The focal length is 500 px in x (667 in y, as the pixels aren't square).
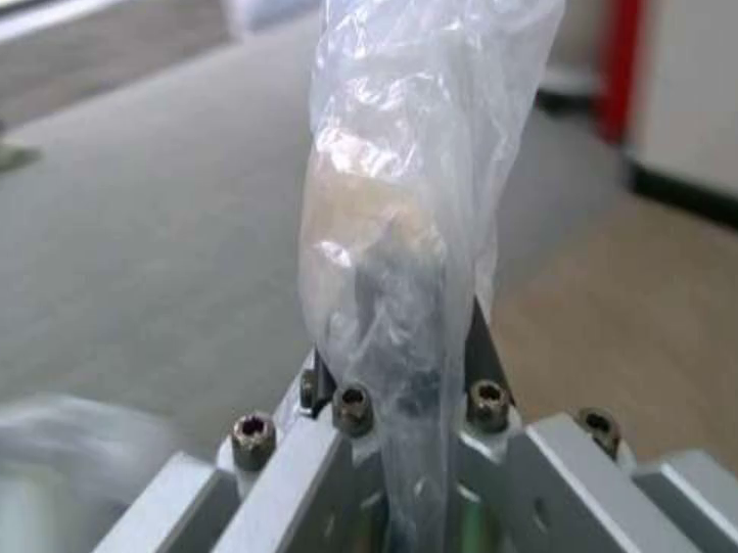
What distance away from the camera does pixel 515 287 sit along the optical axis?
34.47 inches

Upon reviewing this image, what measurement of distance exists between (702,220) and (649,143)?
0.461 ft

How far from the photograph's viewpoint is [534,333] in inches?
31.20

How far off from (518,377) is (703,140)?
48.9cm

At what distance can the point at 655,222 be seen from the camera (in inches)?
37.10

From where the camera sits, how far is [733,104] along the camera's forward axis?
832mm

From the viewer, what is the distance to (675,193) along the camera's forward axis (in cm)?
95.1

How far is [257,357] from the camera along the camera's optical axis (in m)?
0.851

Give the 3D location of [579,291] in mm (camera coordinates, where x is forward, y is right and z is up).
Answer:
(844, 351, -20)

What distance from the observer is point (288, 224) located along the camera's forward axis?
1.140 m

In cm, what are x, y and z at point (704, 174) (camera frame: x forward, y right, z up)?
(90.1, 59.5, 13.6)

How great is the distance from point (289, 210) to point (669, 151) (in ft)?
2.586

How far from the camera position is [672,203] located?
963 mm

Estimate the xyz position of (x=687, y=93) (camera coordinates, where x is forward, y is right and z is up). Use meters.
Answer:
(0.881, 0.552, 0.238)

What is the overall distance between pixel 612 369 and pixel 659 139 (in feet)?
1.351

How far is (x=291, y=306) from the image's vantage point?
935 mm

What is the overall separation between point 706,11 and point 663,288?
34.3 cm
